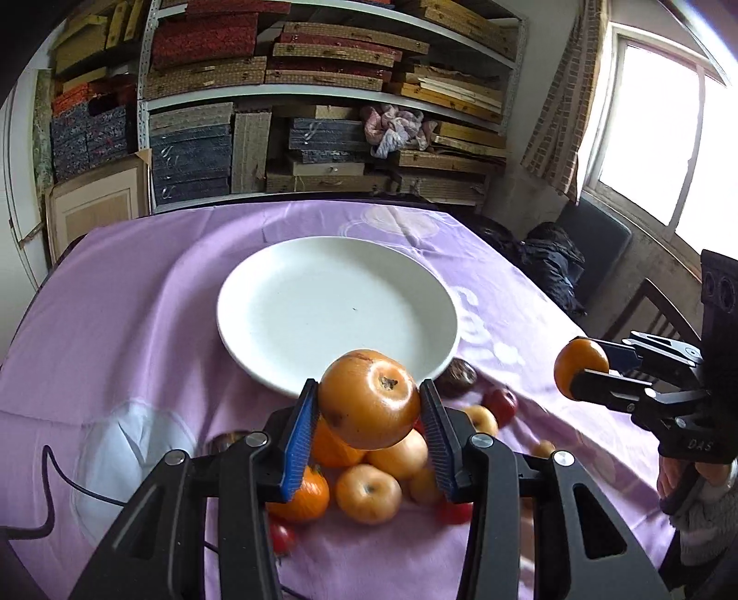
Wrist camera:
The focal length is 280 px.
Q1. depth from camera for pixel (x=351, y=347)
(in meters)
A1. ~0.278 meters.

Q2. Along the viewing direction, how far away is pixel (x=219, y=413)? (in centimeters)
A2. ~19.2 centimeters.

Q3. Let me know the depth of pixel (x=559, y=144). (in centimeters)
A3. ~97.6 centimeters.

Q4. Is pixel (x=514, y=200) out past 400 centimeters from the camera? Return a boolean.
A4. False

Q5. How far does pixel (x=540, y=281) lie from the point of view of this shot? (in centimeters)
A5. ~90.3 centimeters.

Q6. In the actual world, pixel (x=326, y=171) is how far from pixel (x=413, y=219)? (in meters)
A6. ~0.836 meters.

